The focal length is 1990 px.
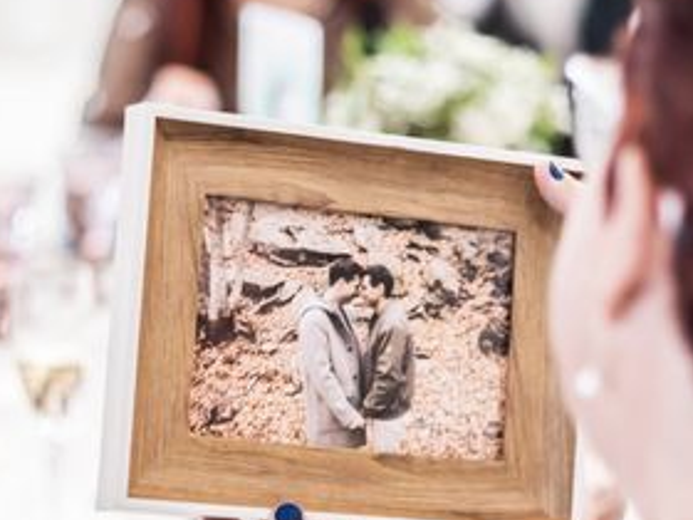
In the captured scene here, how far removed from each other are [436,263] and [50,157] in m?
5.71

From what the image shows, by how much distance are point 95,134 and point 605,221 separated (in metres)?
2.41

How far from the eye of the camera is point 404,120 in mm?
2482

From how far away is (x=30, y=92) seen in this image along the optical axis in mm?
8107

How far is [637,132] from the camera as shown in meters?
0.90

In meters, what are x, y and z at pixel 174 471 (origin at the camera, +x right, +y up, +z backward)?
(-0.12, -0.14, -1.35)

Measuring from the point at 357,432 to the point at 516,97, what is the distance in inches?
45.3

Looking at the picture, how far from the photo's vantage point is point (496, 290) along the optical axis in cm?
141

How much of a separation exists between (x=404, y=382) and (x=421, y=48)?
4.03ft

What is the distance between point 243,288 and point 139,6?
2.12m

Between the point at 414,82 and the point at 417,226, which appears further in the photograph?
the point at 414,82

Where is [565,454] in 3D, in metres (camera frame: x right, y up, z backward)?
(0.16, -0.14, -1.41)

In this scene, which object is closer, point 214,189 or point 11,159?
point 214,189

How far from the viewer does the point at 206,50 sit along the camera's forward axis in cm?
341

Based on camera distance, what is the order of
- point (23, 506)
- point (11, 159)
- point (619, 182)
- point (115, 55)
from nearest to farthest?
1. point (619, 182)
2. point (23, 506)
3. point (115, 55)
4. point (11, 159)

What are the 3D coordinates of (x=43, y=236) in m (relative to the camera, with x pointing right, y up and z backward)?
(-0.44, 0.03, -2.90)

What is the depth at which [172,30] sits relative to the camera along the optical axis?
3370 millimetres

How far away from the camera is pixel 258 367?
4.51 ft

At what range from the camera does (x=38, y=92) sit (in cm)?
811

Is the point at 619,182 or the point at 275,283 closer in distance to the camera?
the point at 619,182

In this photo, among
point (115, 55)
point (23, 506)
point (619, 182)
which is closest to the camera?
point (619, 182)

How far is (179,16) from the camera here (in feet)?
11.0

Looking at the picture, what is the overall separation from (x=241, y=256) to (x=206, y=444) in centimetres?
13
